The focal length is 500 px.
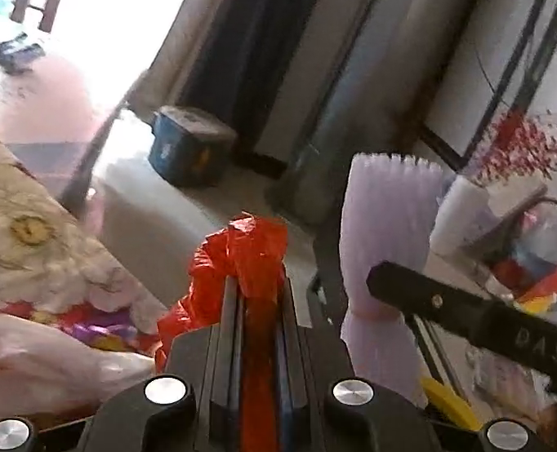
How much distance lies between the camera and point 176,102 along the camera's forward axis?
213.2 cm

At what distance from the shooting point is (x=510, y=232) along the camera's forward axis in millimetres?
1289

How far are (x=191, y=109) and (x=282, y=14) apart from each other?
0.58 m

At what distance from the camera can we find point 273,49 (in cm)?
209.6

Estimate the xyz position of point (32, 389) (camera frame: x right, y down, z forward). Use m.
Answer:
(-0.134, 0.094, 0.244)

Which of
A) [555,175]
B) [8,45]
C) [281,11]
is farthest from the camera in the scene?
[281,11]

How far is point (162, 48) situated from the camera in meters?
2.04

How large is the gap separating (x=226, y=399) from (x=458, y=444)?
0.133 feet

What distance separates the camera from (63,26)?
2.40 meters

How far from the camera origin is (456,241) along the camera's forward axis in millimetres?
1228

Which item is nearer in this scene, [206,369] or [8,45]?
[206,369]

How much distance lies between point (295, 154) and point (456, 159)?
2.317ft

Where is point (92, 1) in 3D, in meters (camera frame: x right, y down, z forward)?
(-1.071, -1.276, 2.532)

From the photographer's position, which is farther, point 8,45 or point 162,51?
point 162,51

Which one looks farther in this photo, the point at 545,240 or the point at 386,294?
the point at 545,240

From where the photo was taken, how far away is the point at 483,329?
7.18 inches

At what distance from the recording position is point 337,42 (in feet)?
6.96

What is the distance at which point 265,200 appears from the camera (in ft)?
7.23

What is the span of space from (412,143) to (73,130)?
1.50 meters

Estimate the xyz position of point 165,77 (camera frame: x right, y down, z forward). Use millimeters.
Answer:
(-498, -648, 2100)

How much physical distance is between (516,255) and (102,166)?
4.889ft

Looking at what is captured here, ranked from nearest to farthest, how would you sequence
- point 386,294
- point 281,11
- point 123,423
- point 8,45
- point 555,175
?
point 123,423, point 386,294, point 555,175, point 8,45, point 281,11

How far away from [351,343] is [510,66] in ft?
5.30
